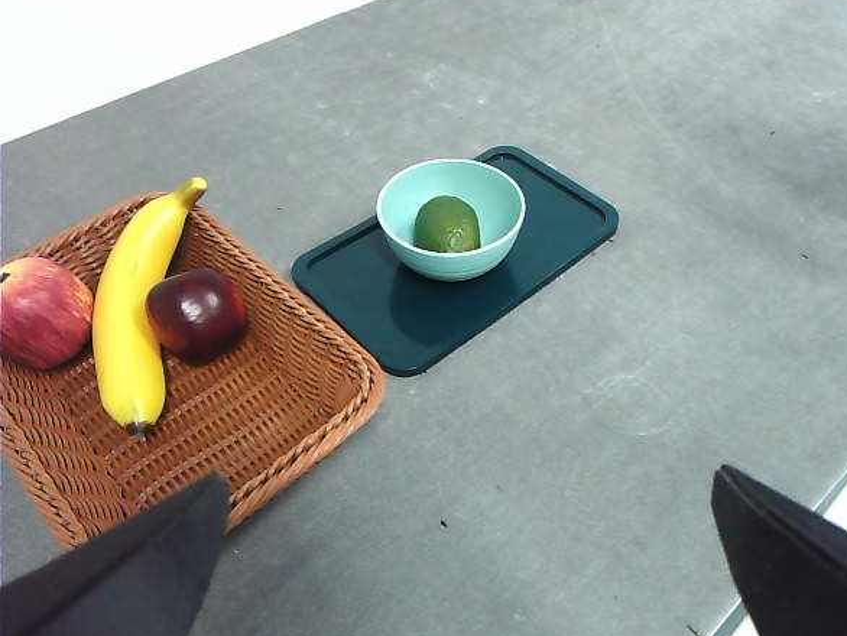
(1) If the dark maroon fruit seen at [195, 314] is struck on the side facing away from the red apple seen at [41, 311], which way does it get knocked from the camera's view, left or right?
Solution: Left
(2) Would the dark maroon fruit seen at [195, 314] survive a crop that discards the right half of the image?
Solution: Yes
(3) Starting from the middle of the photo, should the arm slide left or right to avoid the red apple seen at [41, 311]?
Solution: Right
